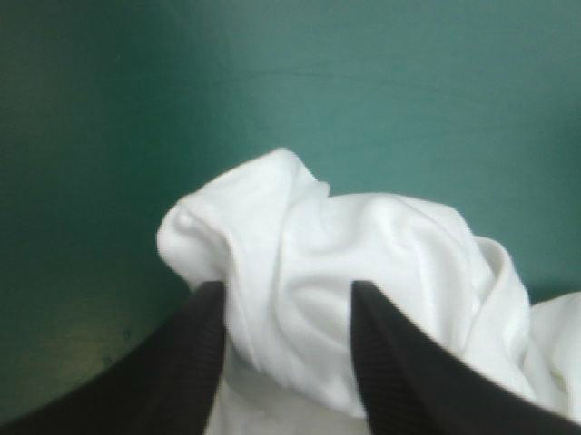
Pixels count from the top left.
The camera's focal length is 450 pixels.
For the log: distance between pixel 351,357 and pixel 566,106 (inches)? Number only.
6.9
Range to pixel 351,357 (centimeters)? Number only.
11.6
